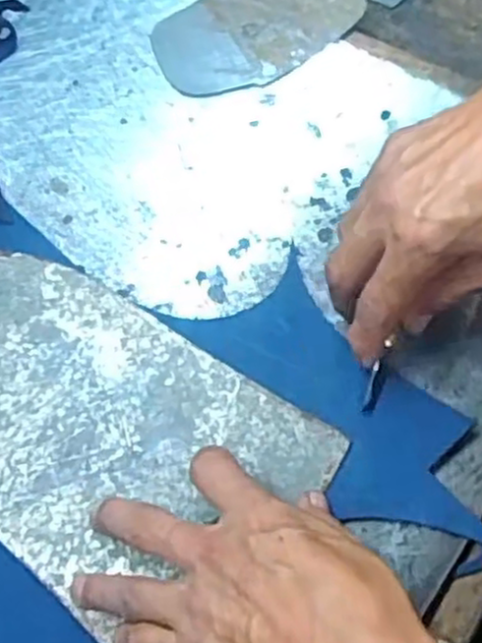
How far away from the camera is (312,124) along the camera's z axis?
47.5 centimetres

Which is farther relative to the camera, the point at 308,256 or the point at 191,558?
the point at 308,256

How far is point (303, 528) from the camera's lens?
0.30m

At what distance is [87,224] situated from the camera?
1.469ft

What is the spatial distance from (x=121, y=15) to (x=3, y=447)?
0.32 meters

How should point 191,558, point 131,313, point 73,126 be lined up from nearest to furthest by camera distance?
point 191,558
point 131,313
point 73,126

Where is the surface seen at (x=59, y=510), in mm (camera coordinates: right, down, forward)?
(-92, 96, 378)

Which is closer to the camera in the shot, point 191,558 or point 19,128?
point 191,558

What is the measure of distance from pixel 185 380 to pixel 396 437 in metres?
0.11

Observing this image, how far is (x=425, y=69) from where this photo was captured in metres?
0.49

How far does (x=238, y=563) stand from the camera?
29.6 centimetres

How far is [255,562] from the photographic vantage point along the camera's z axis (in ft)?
0.95

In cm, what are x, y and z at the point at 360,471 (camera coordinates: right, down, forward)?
(5.9, 7.5, 38.3)

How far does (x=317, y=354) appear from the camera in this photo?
0.41m

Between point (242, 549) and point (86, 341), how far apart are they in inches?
6.40

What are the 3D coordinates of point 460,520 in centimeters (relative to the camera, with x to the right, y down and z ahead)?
(10.5, 9.5, 37.2)

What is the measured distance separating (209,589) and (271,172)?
0.26m

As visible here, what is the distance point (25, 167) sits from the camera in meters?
0.47

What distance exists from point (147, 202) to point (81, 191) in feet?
0.14

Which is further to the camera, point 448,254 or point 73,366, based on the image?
point 73,366

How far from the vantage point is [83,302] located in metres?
0.42

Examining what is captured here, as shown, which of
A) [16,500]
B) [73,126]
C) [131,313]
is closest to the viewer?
[16,500]

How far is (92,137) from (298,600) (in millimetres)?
321
